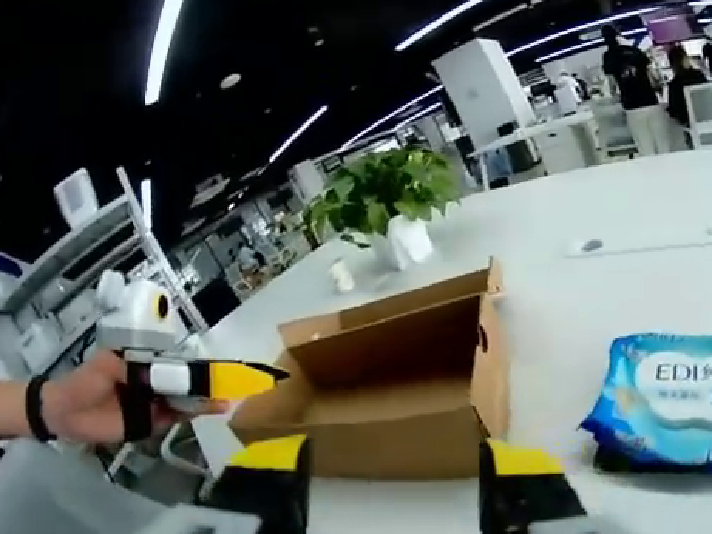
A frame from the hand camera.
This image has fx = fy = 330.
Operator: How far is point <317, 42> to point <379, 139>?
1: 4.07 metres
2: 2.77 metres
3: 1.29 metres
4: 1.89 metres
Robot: 2
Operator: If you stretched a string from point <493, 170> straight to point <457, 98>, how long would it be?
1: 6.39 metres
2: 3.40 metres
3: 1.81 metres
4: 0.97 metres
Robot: 3
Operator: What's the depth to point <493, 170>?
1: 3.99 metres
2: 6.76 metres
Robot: 1
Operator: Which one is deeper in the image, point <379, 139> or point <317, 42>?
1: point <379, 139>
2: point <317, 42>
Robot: 1
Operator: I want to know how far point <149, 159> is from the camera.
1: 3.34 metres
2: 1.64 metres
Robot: 1
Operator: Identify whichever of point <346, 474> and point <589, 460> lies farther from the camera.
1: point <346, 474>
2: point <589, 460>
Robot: 1
